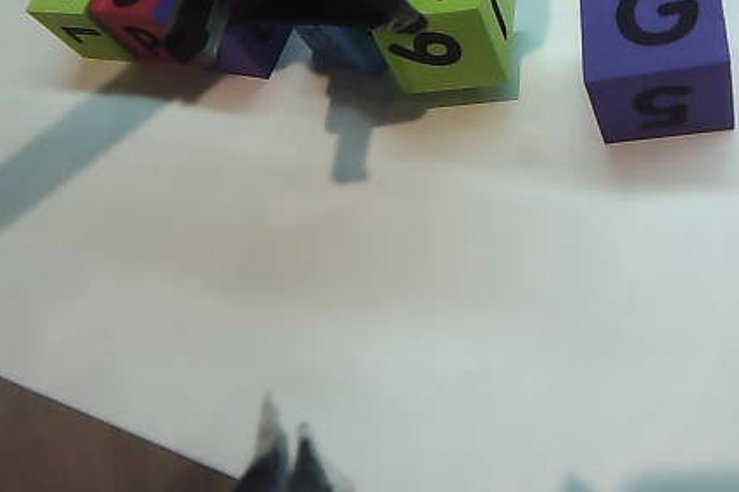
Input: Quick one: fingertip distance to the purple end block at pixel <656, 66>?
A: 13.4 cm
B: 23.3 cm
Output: B: 23.3 cm
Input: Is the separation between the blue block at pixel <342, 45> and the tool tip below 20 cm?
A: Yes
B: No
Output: B: No
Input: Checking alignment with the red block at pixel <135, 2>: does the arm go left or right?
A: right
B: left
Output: B: left
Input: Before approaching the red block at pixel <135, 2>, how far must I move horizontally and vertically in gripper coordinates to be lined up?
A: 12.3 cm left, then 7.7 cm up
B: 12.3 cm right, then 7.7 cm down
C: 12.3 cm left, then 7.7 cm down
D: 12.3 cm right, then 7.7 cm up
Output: C: 12.3 cm left, then 7.7 cm down
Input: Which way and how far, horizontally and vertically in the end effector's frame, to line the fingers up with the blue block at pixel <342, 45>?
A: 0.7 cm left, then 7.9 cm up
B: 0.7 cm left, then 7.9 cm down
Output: B: 0.7 cm left, then 7.9 cm down
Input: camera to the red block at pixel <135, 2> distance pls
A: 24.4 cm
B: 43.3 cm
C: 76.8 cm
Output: B: 43.3 cm
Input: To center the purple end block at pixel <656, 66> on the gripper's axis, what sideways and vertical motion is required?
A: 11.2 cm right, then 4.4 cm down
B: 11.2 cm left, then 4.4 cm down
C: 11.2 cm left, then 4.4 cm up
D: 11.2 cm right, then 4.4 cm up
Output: A: 11.2 cm right, then 4.4 cm down
